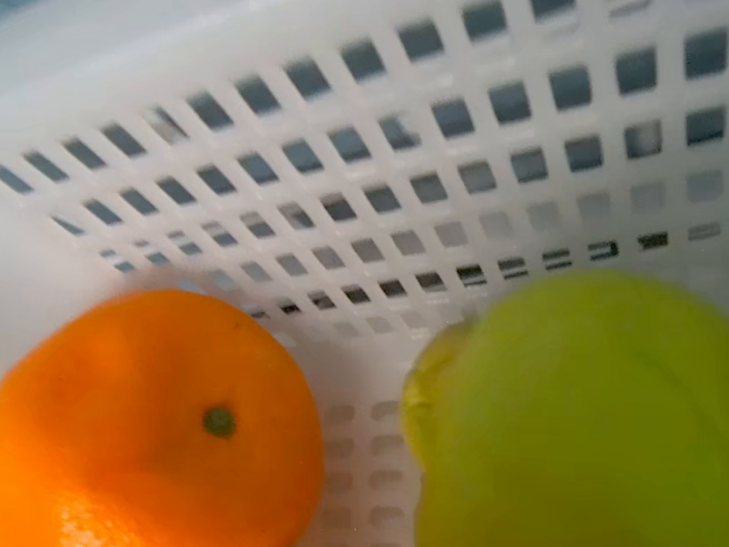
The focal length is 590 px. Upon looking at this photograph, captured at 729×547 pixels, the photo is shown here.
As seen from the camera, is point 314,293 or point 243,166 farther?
point 314,293

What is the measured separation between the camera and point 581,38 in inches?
3.56

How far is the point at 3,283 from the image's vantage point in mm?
153

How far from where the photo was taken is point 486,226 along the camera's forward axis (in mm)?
128

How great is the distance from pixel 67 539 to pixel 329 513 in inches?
2.77

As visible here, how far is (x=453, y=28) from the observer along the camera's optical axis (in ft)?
0.305

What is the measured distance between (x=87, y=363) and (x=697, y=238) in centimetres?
13.3

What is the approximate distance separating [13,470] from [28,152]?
0.059 meters

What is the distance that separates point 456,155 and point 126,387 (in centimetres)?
8.1

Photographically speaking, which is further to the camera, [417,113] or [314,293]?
[314,293]

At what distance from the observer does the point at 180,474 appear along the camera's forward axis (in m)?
0.123

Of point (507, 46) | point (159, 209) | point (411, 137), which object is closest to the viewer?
point (507, 46)

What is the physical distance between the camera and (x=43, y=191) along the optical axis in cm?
13.7

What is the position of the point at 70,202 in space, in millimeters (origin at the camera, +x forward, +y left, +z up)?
(139, 61, 13)

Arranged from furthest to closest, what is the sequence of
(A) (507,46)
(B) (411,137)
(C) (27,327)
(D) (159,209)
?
(C) (27,327) → (D) (159,209) → (B) (411,137) → (A) (507,46)

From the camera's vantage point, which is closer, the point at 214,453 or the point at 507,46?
the point at 507,46

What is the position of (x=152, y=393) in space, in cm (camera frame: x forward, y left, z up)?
(13.0, 4.3, -2.5)

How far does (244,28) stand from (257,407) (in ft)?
0.254

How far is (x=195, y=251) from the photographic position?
0.492ft

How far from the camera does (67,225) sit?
0.479 feet

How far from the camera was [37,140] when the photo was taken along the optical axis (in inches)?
4.96

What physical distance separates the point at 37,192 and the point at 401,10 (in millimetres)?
89

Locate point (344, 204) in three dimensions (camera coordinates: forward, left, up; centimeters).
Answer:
(13.3, 0.3, 1.3)
